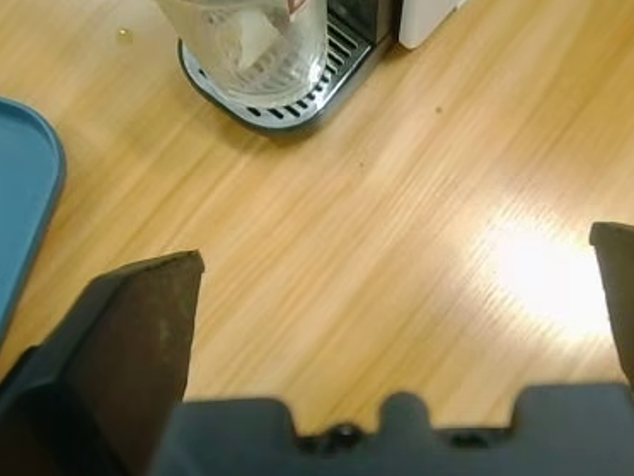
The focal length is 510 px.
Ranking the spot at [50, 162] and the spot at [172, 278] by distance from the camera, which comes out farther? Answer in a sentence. My answer is the spot at [50, 162].
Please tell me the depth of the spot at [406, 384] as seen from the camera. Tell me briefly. 26 centimeters or so.
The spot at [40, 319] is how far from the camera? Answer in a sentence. The depth is 28 centimeters.
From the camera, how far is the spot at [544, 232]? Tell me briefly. Looks like 27 centimeters.
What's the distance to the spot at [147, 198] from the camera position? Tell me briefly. Roughly 29 centimeters from the viewpoint.
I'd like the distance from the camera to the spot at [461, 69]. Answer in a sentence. It's roughly 30 centimeters from the lens.
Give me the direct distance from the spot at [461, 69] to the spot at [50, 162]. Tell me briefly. About 23 centimeters.
